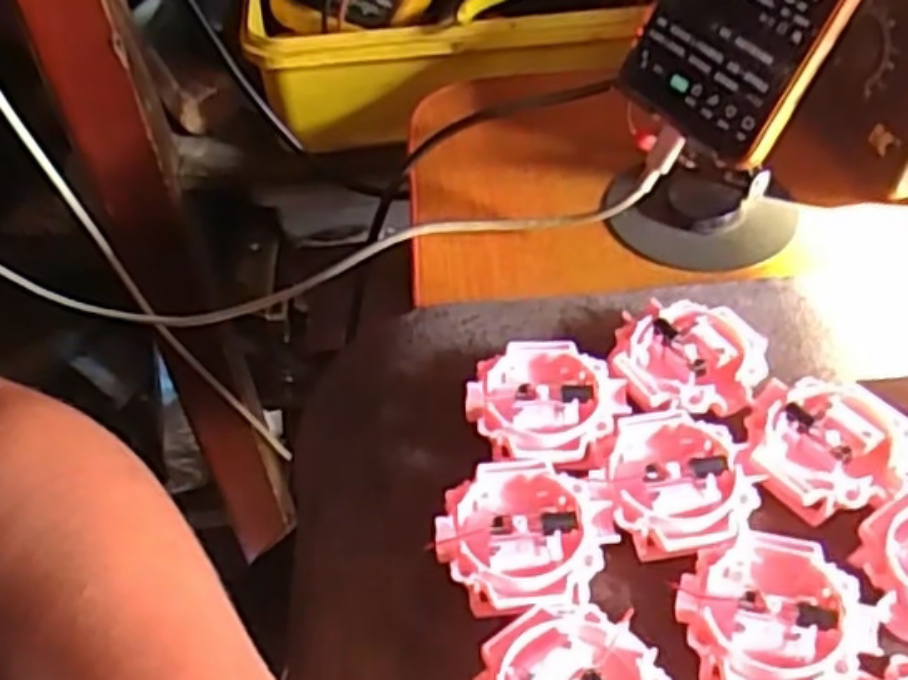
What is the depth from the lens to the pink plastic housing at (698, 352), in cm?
35.6
